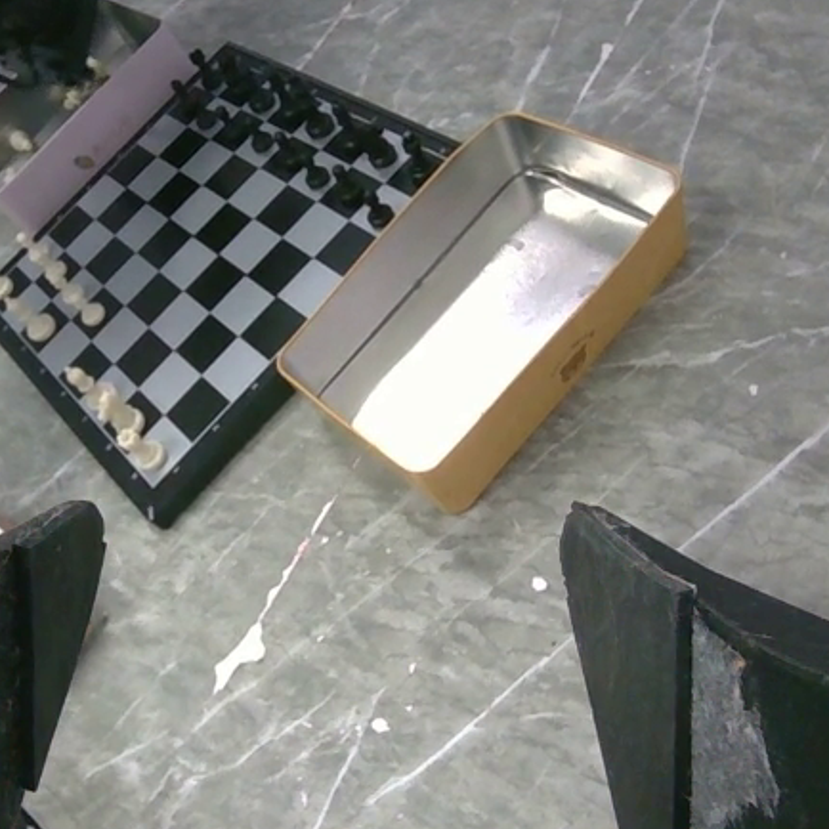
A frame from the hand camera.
> Is the board @ <195, 239> further left than the gripper is? Write 1 for yes and 0 for no.
1
> Would the hand remain short of the board @ <195, 239> following a 80 cm forward move along its axis? Write 1 for yes and 0 for no.
0
